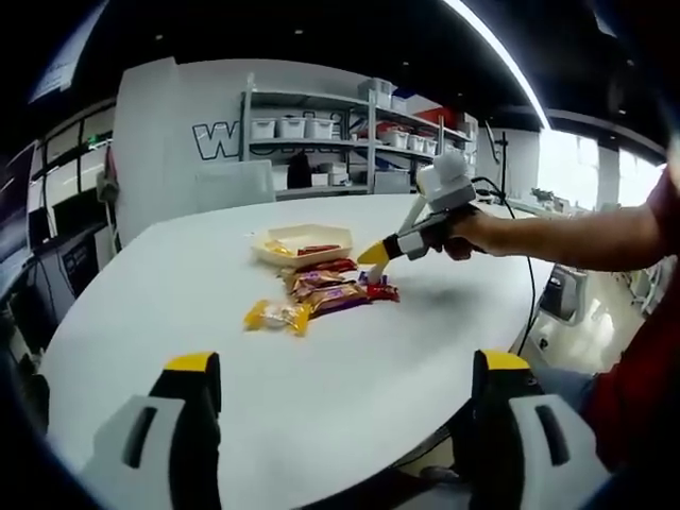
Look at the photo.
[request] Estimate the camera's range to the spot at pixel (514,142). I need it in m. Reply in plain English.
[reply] Measured from the camera, the spot at pixel (514,142) is 3.552 m away.
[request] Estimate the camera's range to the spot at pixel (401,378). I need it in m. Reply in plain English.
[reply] Measured from the camera, the spot at pixel (401,378) is 0.177 m away.
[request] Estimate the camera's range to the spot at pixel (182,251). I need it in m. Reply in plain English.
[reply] Measured from the camera, the spot at pixel (182,251) is 0.466 m away.
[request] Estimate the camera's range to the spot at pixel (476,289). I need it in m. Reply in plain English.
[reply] Measured from the camera, the spot at pixel (476,289) is 0.319 m away.
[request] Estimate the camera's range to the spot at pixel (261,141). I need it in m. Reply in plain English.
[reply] Measured from the camera, the spot at pixel (261,141) is 1.891 m away.
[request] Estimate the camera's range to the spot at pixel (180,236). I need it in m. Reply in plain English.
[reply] Measured from the camera, the spot at pixel (180,236) is 0.598 m away.
